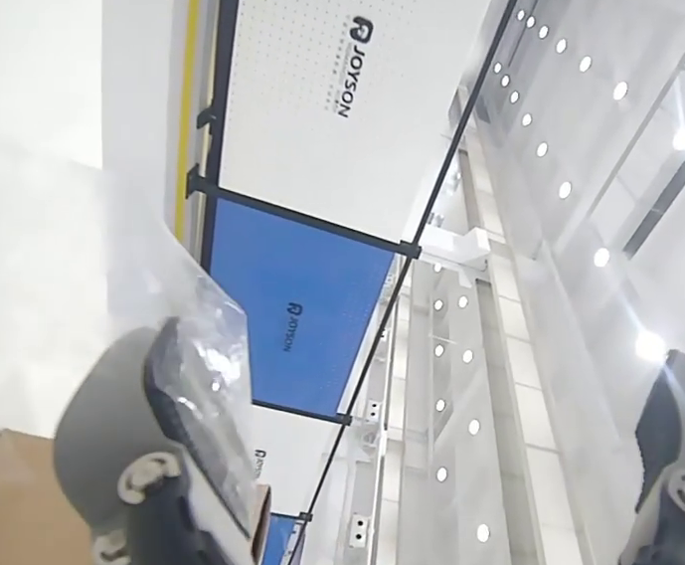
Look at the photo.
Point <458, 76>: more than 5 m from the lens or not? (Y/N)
N
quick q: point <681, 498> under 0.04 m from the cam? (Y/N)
N
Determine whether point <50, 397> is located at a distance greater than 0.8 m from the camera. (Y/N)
N
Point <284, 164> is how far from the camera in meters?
2.40 m
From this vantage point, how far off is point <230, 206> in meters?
2.57 m
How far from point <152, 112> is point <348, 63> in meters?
0.80 m
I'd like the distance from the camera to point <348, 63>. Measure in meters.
2.11 m
